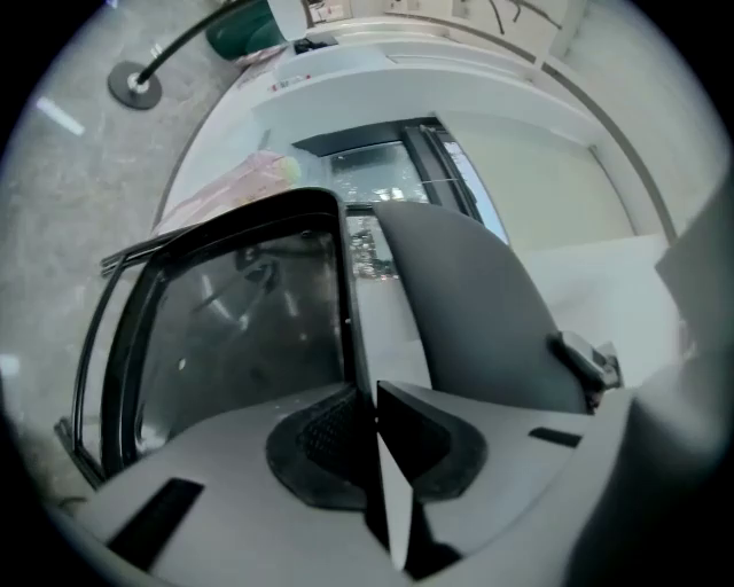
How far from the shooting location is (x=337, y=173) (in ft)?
2.367

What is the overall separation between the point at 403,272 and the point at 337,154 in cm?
87.9

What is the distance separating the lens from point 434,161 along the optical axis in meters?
0.576

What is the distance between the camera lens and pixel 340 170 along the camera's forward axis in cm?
72.6

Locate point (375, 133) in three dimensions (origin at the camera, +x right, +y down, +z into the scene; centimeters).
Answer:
(2.8, -76.0, 63.9)

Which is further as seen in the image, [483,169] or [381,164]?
[381,164]

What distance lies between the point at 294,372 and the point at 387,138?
1.005 m

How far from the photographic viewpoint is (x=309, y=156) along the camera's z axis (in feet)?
2.135

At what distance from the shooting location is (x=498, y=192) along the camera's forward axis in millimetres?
483

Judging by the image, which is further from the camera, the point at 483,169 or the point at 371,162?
the point at 371,162

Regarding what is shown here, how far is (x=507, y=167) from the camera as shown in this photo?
0.461 meters

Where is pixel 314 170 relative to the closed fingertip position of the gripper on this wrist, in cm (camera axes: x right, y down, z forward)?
(-25.6, -61.8, 55.5)

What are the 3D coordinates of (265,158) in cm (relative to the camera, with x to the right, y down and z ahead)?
(-24.9, -32.7, 31.4)

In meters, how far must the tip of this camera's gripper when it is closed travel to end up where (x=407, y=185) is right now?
0.771

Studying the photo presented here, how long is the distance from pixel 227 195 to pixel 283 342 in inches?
16.71

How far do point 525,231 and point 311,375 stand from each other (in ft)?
2.298

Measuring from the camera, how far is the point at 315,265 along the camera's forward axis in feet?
0.537

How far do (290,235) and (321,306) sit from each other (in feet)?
0.322

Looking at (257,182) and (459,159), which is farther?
(459,159)

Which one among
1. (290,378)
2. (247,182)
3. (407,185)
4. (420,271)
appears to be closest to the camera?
(290,378)

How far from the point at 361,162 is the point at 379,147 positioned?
129 mm

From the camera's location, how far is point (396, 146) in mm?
710

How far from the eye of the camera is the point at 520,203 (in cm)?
44.6

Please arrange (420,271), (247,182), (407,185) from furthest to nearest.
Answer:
(407,185) > (247,182) > (420,271)

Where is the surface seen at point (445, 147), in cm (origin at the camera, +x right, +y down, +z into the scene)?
(32.3, -62.9, 56.9)

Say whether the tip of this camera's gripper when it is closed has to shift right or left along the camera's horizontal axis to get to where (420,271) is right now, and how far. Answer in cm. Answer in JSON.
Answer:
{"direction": "right", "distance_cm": 5.0}
